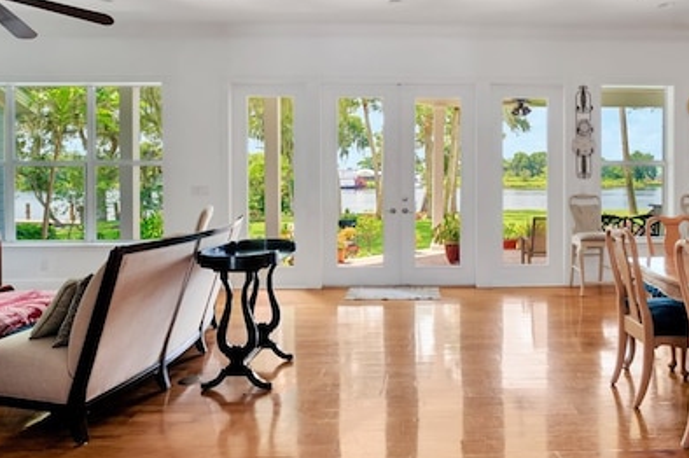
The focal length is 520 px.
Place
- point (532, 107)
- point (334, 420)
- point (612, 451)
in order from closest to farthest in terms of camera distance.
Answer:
point (612, 451)
point (334, 420)
point (532, 107)

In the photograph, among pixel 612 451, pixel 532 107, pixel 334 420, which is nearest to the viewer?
pixel 612 451

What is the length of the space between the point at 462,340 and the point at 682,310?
1.67 metres

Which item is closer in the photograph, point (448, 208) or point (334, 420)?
point (334, 420)

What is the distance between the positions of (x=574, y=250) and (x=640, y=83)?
2102 mm

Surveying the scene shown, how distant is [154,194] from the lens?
6488 mm

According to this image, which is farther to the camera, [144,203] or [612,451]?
[144,203]

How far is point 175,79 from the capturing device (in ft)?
19.8

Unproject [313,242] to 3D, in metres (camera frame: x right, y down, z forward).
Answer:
(-0.31, 0.13, 6.07)

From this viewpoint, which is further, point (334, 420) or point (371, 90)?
point (371, 90)

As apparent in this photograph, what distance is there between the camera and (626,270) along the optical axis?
9.34 ft

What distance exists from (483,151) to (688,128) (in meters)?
2.42

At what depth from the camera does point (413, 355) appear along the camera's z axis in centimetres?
380

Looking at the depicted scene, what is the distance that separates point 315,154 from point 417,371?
3.14 meters

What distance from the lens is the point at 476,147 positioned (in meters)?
5.75

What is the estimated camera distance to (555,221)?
580 cm

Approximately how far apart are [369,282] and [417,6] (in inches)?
120

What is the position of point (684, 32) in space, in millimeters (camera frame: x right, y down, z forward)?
(3890, -2246, 5317)

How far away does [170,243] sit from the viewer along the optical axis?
303 cm

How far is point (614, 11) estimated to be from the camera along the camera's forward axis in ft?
15.8

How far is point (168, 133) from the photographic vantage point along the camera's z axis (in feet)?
20.0

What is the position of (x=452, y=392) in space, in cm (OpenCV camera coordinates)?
(65, 96, 315)

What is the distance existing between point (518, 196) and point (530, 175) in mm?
281
